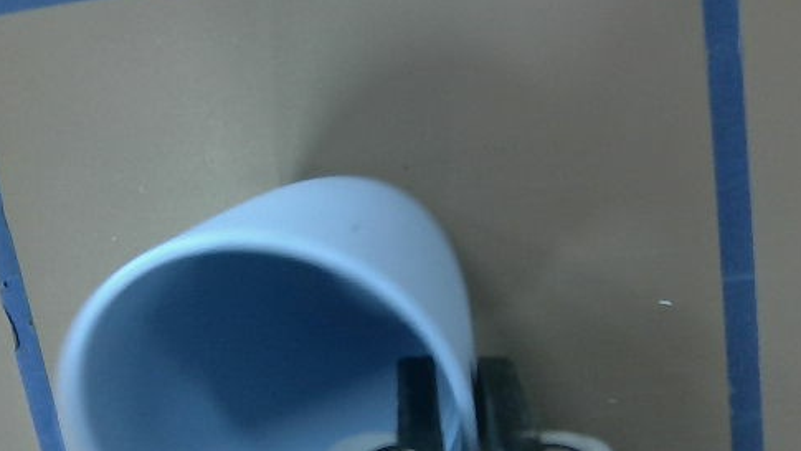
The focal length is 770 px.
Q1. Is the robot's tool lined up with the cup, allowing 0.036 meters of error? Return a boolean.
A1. false

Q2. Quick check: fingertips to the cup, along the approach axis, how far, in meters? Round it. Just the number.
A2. 0.05

